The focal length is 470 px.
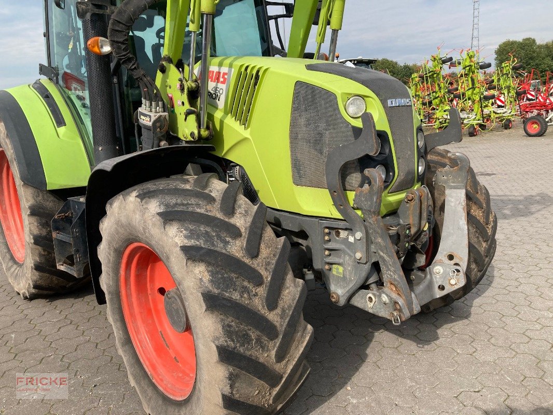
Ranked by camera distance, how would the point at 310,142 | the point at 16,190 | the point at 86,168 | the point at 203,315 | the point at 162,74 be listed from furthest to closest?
1. the point at 16,190
2. the point at 86,168
3. the point at 162,74
4. the point at 310,142
5. the point at 203,315

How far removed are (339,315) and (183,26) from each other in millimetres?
2185

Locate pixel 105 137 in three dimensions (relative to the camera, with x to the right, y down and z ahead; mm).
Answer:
(-1094, -447, 3025)

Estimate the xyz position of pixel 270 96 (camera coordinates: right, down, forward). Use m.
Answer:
(-0.03, -0.59, 2.49)

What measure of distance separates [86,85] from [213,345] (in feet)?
7.57

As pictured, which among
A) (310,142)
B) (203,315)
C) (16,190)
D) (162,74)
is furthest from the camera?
(16,190)

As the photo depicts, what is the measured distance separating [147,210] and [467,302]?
2594 millimetres

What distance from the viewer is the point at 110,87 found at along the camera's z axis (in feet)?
9.78

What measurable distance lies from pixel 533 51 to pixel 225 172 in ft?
177

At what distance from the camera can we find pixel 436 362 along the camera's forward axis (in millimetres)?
2799

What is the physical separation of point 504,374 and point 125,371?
86.7 inches

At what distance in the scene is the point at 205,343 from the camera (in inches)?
74.5

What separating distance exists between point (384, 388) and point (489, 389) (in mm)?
549

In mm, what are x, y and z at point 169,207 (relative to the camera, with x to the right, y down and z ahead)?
(-470, 1, 2084)

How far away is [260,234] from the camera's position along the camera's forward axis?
80.8 inches

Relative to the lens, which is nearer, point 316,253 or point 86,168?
point 316,253

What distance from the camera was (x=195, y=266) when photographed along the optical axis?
1.92 metres

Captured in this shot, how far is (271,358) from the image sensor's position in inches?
76.1

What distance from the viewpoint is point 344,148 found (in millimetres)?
2188

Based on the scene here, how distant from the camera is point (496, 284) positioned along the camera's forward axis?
12.8ft

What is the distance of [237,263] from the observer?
6.39ft

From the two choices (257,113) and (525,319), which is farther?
(525,319)
